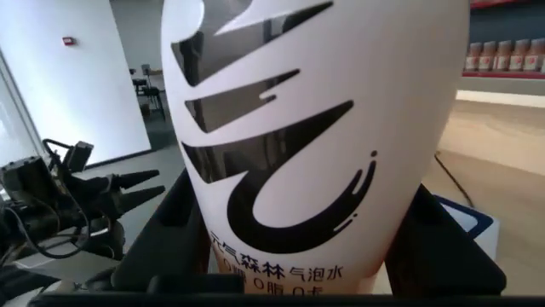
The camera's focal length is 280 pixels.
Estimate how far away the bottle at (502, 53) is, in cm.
183.9
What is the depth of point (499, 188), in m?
0.51
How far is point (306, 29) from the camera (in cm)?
4.7
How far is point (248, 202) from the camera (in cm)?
6.5
